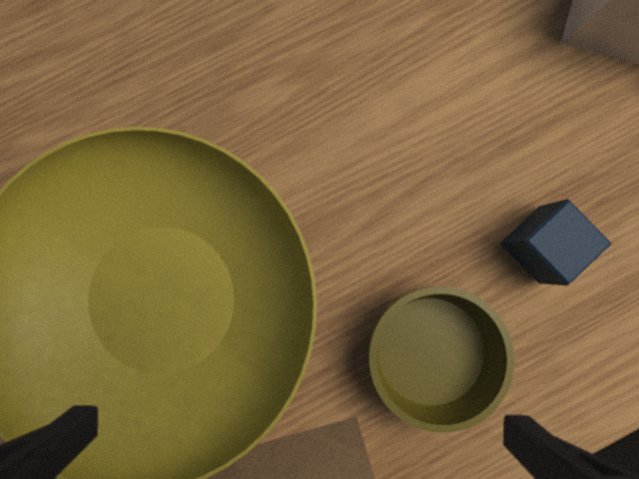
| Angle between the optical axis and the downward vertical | 4° |
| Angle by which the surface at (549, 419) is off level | 0° |
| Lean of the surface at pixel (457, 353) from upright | 90° |
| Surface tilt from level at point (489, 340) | 73° |
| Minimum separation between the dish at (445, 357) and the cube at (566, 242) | 33 mm |
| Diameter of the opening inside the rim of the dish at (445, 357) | 63 mm |
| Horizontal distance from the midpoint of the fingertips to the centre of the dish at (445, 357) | 68 mm |
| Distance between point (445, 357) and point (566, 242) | 82 mm |
